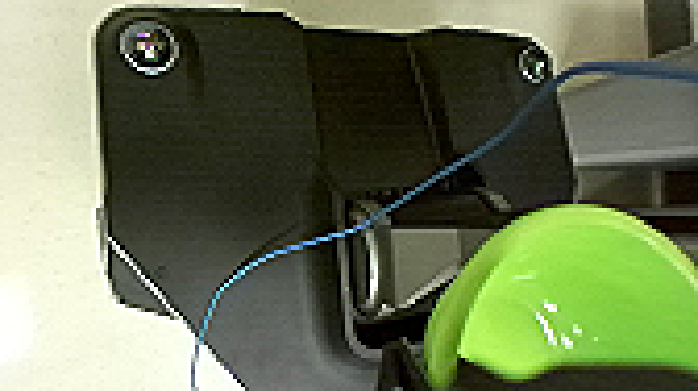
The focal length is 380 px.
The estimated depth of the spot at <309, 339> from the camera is 39.4 cm.
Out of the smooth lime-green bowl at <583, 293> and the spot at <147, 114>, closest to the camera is the smooth lime-green bowl at <583, 293>.
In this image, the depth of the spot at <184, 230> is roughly 38.4 cm.
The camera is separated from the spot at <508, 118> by 56.9 cm.
